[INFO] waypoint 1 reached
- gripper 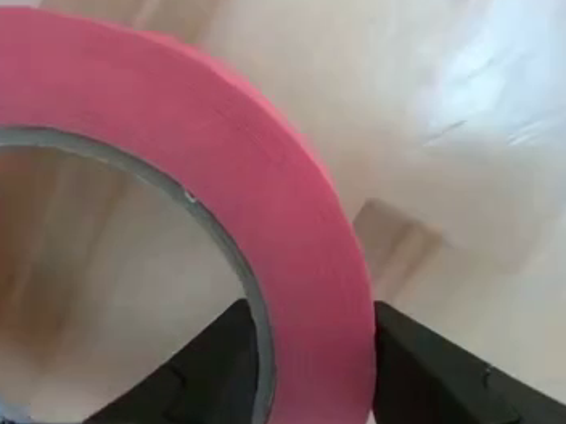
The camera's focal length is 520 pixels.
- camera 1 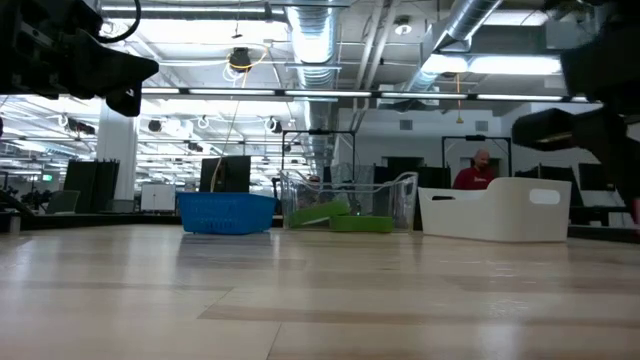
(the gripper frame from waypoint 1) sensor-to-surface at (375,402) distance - 92 mm
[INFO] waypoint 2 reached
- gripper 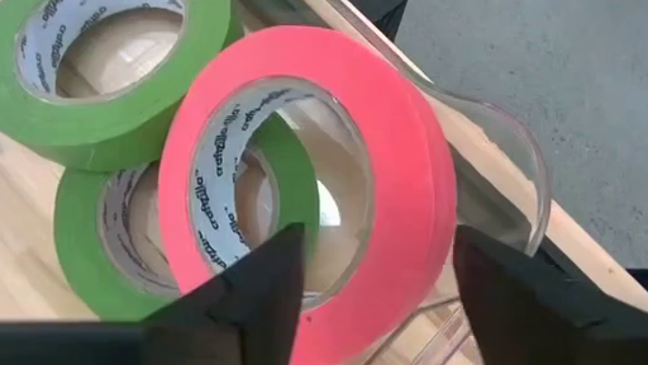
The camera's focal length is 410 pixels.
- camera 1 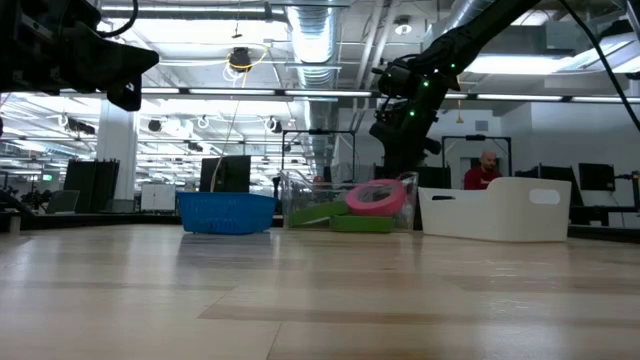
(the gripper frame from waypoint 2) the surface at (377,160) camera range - 111 mm
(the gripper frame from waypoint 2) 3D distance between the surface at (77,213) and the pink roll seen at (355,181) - 123 mm
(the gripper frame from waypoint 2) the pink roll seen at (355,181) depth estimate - 184 mm
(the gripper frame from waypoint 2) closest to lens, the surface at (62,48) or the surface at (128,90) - The surface at (128,90)
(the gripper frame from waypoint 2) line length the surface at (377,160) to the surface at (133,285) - 123 mm
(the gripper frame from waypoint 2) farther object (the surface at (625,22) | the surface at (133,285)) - The surface at (625,22)
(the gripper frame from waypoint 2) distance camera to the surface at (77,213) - 185 mm
